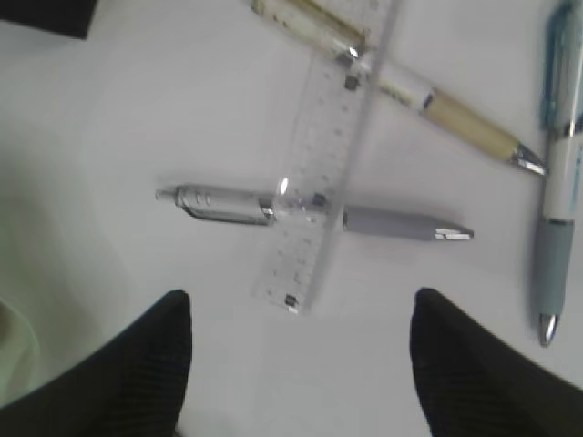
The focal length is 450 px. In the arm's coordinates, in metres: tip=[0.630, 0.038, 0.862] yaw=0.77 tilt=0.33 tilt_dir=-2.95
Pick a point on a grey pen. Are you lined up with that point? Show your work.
Grey pen: pixel (392, 222)
Going straight down, the gripper lands at: (353, 234)
Gap right in the image ~ 0.018 m
Gap up in the image ~ 0.009 m
Image right, in the arm's axes = (cos(yaw), sin(yaw)) = (cos(0.77), sin(0.77)) = (0.718, 0.696)
Image up, in the arm's axes = (-sin(yaw), cos(yaw)) = (-0.696, 0.718)
Move = gap right * image right + gap up * image up = 0.018 * (0.718, 0.696) + 0.009 * (-0.696, 0.718) = (0.007, 0.019) m
Target = tip + move = (0.630, 0.038) + (0.007, 0.019) = (0.637, 0.057) m
Length of the move = sqrt(0.007**2 + 0.019**2) = 0.02025 m
Lined up (within 0.02 m)? 0.02025 >= 0.02, so no
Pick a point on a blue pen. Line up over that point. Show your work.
Blue pen: pixel (557, 208)
Going straight down, the gripper lands at: (353, 234)
Gap right in the image ~ 0.081 m
Gap up in the image ~ 0.019 m
Image right, in the arm's axes = (cos(yaw), sin(yaw)) = (cos(0.77), sin(0.77)) = (0.718, 0.696)
Image up, in the arm's axes = (-sin(yaw), cos(yaw)) = (-0.696, 0.718)
Move = gap right * image right + gap up * image up = 0.081 * (0.718, 0.696) + 0.019 * (-0.696, 0.718) = (0.045, 0.070) m
Target = tip + move = (0.630, 0.038) + (0.045, 0.070) = (0.675, 0.108) m
Length of the move = sqrt(0.045**2 + 0.070**2) = 0.083 m
Lined up to begin with (within 0.02 m)? 0.083 >= 0.02, so no
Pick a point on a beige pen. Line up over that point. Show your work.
Beige pen: pixel (461, 123)
Going straight down, the gripper lands at: (353, 234)
Gap right in the image ~ 0.043 m
Gap up in the image ~ 0.052 m
Image right, in the arm's axes = (cos(yaw), sin(yaw)) = (cos(0.77), sin(0.77)) = (0.718, 0.696)
Image up, in the arm's axes = (-sin(yaw), cos(yaw)) = (-0.696, 0.718)
Move = gap right * image right + gap up * image up = 0.043 * (0.718, 0.696) + 0.052 * (-0.696, 0.718) = (-0.005, 0.067) m
Target = tip + move = (0.630, 0.038) + (-0.005, 0.067) = (0.625, 0.105) m
Length of the move = sqrt((-0.005)**2 + 0.067**2) = 0.067 m
Lined up to begin with (within 0.02 m)? 0.067 >= 0.02, so no
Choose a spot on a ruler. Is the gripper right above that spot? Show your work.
Ruler: pixel (322, 155)
Going straight down, the gripper lands at: (353, 234)
Gap right in the image ~ -0.015 m
Gap up in the image ~ 0.037 m
Image right, in the arm's axes = (cos(yaw), sin(yaw)) = (cos(0.77), sin(0.77)) = (0.718, 0.696)
Image up, in the arm's axes = (-sin(yaw), cos(yaw)) = (-0.696, 0.718)
Move = gap right * image right + gap up * image up = -0.015 * (0.718, 0.696) + 0.037 * (-0.696, 0.718) = (-0.037, 0.016) m
Target = tip + move = (0.630, 0.038) + (-0.037, 0.016) = (0.593, 0.054) m
Length of the move = sqrt((-0.037)**2 + 0.016**2) = 0.040 m
Lined up (within 0.02 m)? 0.040 >= 0.02, so no
